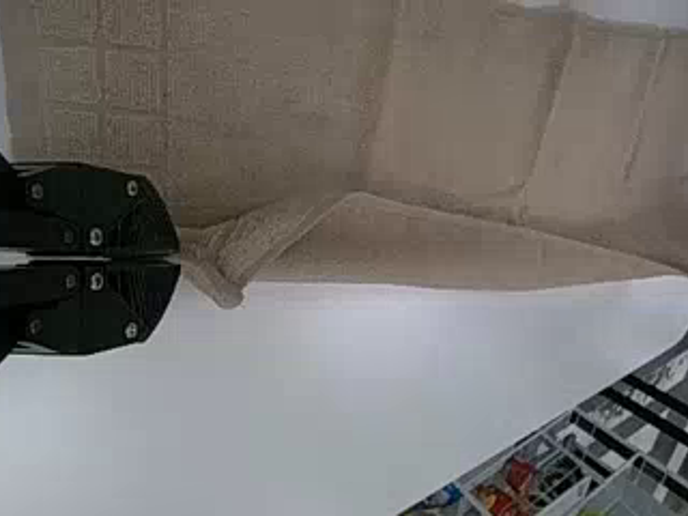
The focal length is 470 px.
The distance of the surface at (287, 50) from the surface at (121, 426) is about 286 millimetres.
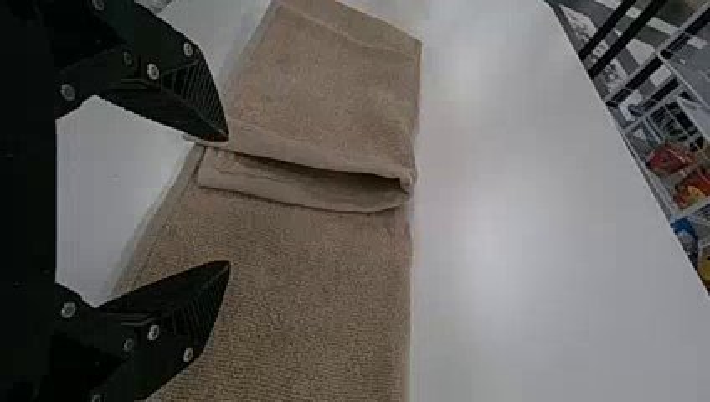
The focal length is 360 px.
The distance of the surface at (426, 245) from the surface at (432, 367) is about 95 millimetres.
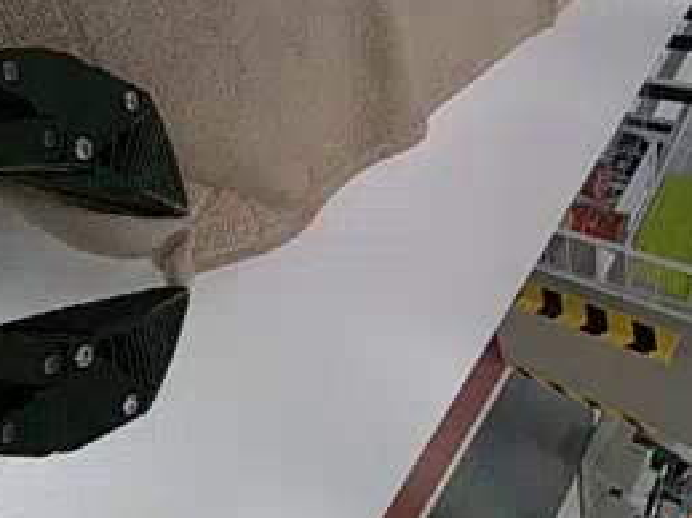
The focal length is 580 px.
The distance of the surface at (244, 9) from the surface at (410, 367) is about 289 millimetres.
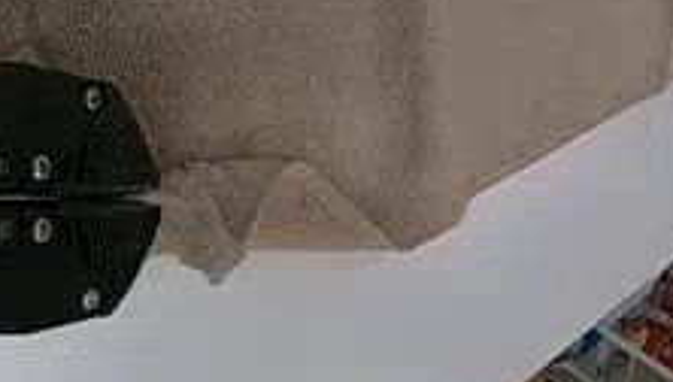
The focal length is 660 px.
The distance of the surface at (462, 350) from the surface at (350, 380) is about 91 millimetres.
